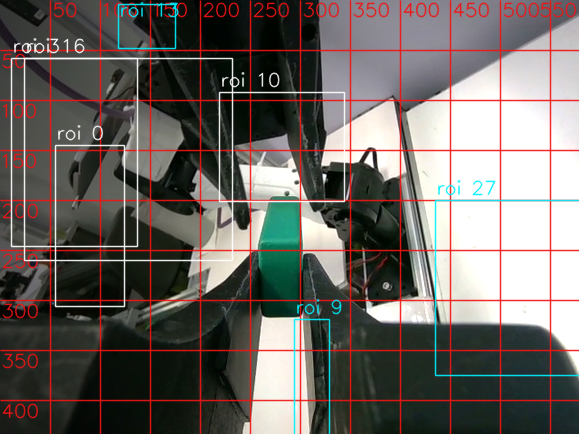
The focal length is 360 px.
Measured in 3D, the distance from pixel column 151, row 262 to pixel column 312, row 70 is one hundred sixty-one centimetres.
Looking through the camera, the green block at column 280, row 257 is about twelve centimetres away.
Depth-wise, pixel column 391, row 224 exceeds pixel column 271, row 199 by thirty-two centimetres.
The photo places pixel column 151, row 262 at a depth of one hundred sixty centimetres.
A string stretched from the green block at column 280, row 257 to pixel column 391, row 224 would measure thirty-nine centimetres.
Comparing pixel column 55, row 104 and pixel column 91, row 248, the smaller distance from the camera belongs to pixel column 55, row 104.
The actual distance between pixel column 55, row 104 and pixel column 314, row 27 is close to two hundred twenty-three centimetres.
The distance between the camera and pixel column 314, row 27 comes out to sixteen centimetres.
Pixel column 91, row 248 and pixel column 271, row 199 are three hundred eleven centimetres apart.
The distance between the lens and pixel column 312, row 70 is sixteen centimetres.
